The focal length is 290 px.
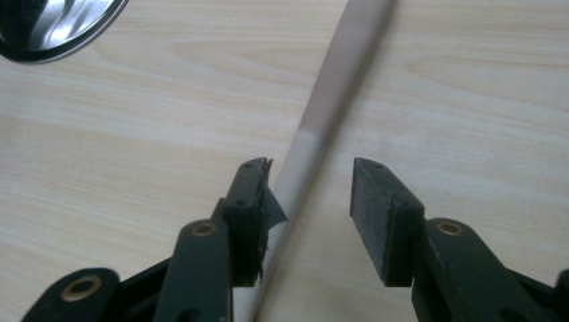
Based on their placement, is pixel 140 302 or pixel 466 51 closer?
pixel 140 302

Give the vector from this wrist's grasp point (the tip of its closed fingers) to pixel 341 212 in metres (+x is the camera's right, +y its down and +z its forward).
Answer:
(0.021, 0.018, 0.039)

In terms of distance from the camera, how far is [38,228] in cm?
18.8

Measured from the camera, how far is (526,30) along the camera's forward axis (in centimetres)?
15.3

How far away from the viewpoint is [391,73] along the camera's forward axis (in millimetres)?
162

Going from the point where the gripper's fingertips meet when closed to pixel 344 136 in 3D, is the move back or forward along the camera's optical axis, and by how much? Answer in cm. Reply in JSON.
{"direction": "forward", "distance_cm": 4.8}

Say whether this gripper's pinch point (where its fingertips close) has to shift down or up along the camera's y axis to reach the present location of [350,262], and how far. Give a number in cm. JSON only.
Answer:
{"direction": "down", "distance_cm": 4.2}

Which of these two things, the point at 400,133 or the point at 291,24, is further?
the point at 291,24

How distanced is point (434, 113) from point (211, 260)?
0.458 ft

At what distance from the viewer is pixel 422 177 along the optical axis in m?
0.147

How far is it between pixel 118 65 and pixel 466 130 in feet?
0.735

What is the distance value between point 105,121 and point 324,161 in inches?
5.90

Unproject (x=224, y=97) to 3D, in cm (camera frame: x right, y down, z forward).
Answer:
(-3.6, -4.0, 18.2)

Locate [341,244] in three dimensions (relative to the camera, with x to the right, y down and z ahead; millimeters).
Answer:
(30, 42, 148)

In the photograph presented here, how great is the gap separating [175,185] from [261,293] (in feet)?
0.261

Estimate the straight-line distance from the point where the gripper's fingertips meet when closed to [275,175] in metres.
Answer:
0.053

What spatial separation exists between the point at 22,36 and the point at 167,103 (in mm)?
144

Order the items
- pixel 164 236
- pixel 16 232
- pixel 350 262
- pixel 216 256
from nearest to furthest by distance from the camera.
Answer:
pixel 216 256 < pixel 350 262 < pixel 164 236 < pixel 16 232

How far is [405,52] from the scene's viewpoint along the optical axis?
0.535 feet

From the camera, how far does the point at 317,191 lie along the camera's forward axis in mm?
157

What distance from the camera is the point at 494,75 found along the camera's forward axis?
5.92 inches

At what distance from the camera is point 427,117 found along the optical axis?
15.3cm

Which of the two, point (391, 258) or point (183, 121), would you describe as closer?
point (391, 258)

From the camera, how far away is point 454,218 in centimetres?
14.0

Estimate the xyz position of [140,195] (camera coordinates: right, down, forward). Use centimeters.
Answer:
(-8.8, 2.0, 17.8)

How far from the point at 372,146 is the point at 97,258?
174 millimetres

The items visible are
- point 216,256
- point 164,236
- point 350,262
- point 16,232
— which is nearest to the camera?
point 216,256
